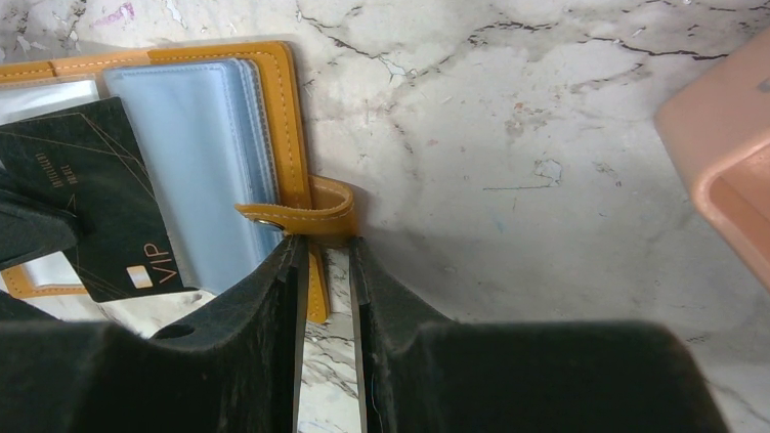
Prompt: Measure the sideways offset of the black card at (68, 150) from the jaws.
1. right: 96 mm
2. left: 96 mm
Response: 2. left: 96 mm

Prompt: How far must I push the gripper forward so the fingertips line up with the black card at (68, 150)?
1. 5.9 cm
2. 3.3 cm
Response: 2. 3.3 cm

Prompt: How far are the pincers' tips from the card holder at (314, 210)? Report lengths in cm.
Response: 1.8 cm

